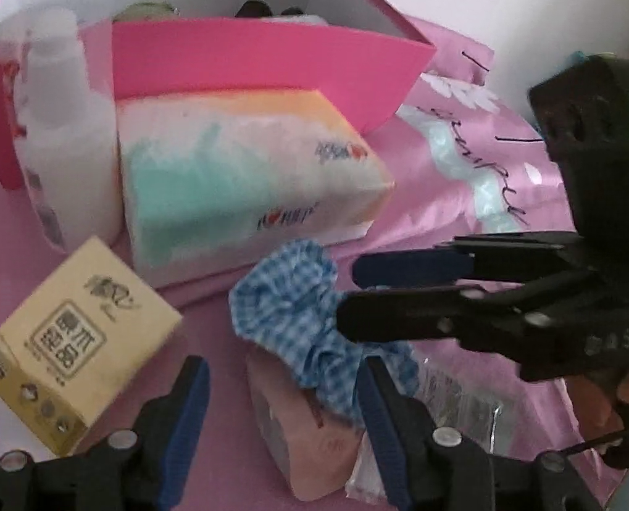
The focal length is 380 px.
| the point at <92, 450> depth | 6.4 centimeters. |
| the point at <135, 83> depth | 15.4 centimeters. |
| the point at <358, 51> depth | 20.7 centimeters. |
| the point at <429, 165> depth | 29.9 centimeters. |
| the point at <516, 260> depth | 16.8 centimeters. |
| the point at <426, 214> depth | 24.7 centimeters. |
